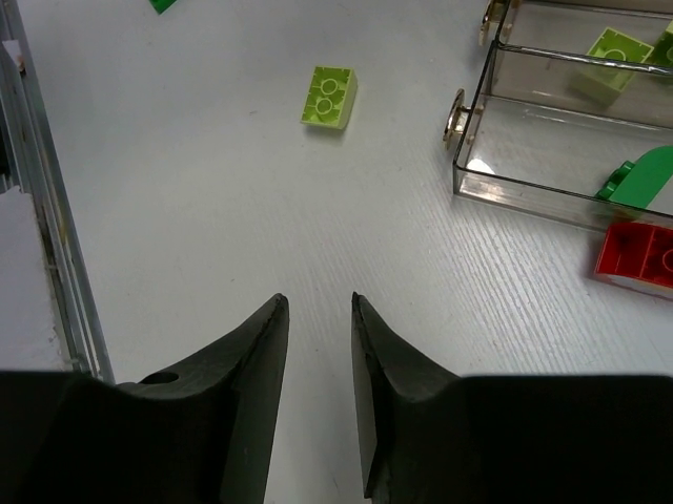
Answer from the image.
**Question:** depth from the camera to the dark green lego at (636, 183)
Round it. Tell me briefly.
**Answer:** About 9 in.

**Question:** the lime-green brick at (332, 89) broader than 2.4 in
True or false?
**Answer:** false

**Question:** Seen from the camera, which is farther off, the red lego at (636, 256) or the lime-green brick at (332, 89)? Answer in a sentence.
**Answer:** The lime-green brick sits farther back.

